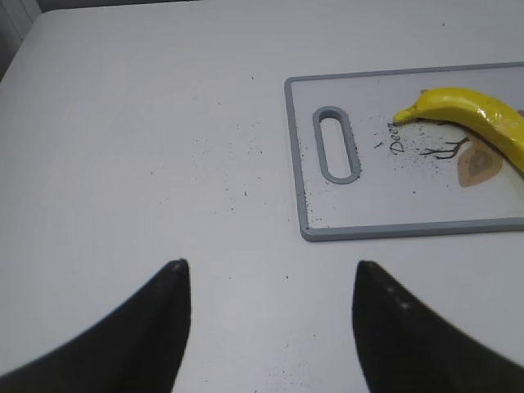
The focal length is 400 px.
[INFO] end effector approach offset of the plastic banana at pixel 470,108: 12.5 inches
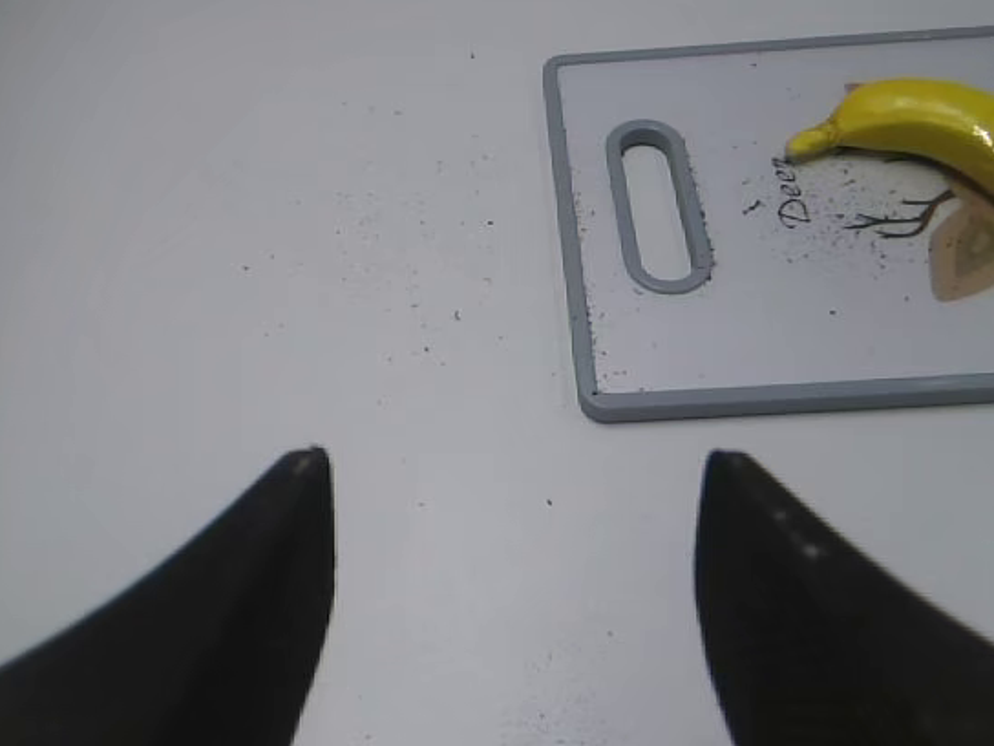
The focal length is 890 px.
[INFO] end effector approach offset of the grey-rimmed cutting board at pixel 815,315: 10.3 inches
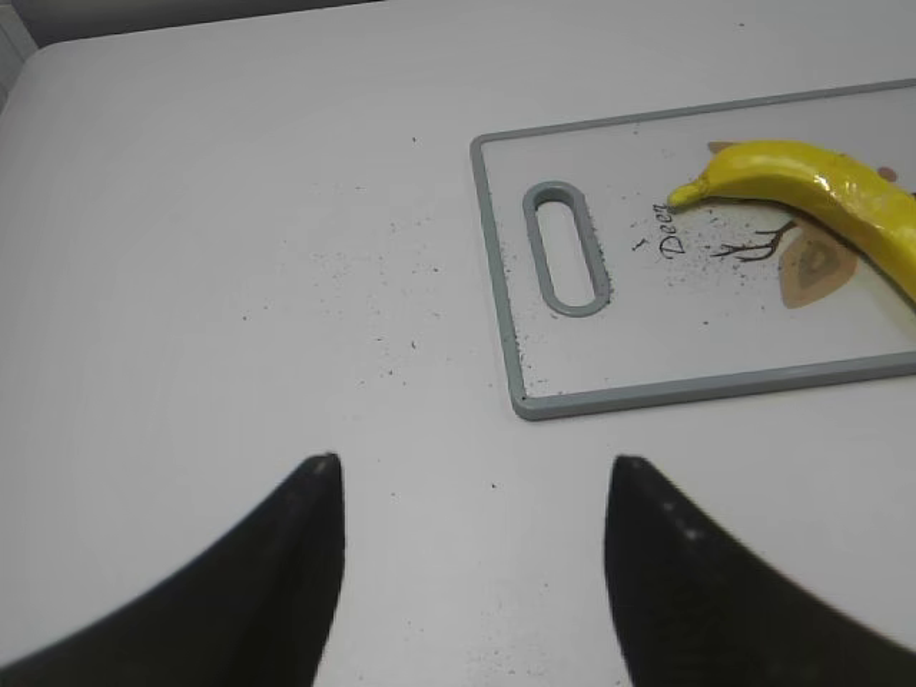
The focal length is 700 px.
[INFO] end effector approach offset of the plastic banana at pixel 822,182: 12.3 inches
